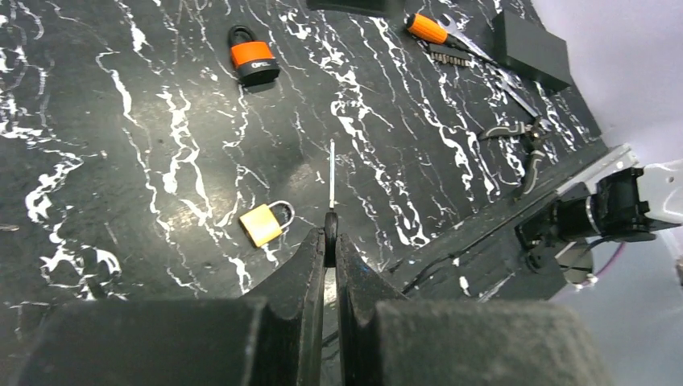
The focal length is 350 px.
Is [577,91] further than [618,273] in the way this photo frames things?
Yes

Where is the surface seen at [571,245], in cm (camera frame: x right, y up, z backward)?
(37.6, -7.8, -54.8)

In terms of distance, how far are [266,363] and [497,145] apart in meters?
0.58

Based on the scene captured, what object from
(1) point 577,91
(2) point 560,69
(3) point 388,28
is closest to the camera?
(3) point 388,28

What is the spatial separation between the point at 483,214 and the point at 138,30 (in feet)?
1.61

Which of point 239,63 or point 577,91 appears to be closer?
point 239,63

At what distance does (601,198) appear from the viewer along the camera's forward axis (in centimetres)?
46.4

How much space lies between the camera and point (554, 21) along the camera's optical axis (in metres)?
0.69

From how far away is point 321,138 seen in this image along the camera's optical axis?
0.42 m

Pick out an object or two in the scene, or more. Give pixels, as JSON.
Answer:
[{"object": "key", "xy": [331, 190]}]

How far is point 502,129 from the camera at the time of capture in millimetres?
548

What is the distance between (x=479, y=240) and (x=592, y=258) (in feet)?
0.76

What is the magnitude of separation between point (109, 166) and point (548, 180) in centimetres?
62.1

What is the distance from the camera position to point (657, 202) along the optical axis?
0.40m

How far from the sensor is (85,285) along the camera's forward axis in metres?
0.30

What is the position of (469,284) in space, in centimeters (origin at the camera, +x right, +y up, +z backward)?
(17.9, -11.7, -46.1)

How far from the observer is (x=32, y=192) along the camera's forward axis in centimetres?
29.9

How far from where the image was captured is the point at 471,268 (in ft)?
1.54
